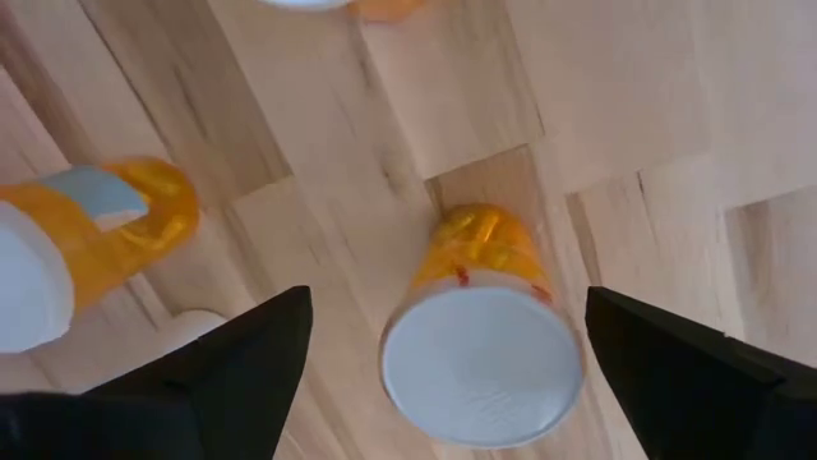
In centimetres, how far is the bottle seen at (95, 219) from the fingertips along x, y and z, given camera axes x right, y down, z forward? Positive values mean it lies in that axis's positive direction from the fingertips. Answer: (-10.4, -2.2, 1.0)
